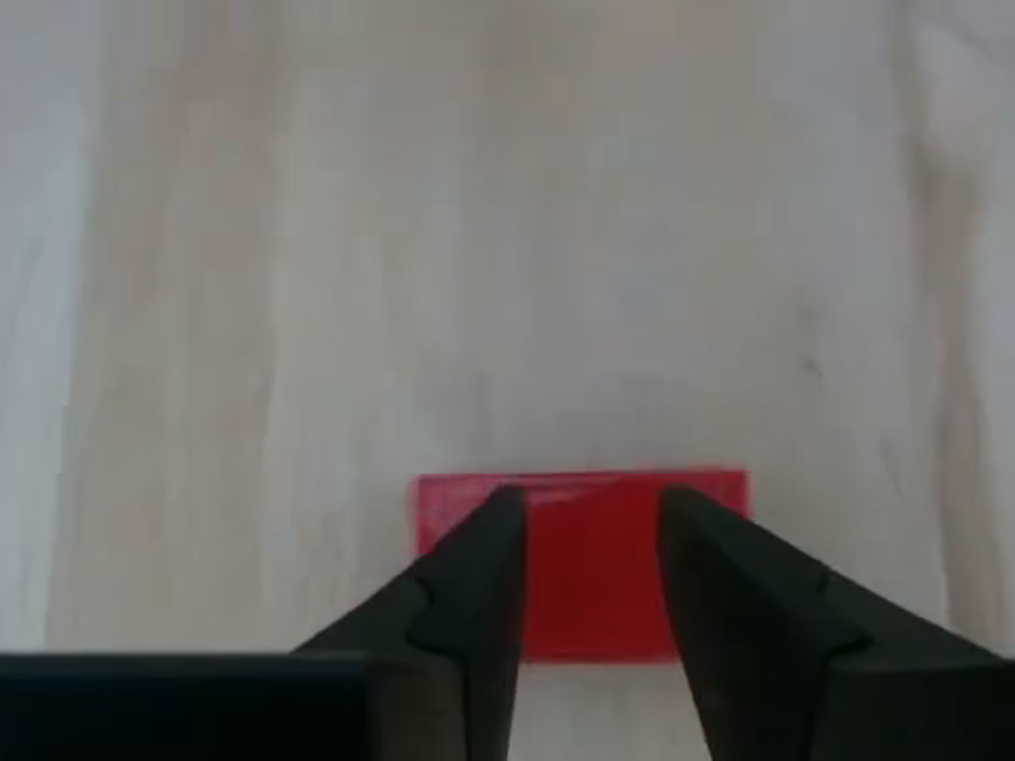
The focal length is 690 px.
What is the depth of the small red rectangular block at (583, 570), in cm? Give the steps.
Actual span ≈ 3.4 cm
Edges: (581, 473), (586, 663)
Span in the image = √((586 - 581)² + (663 - 473)²) = 190 px
Distance from the camera = focal length · actual span / span in the image = 690 · 3.4 / 190 = 12.3 cm
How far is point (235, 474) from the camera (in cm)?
14.5
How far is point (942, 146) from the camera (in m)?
0.14
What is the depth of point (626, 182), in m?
0.15
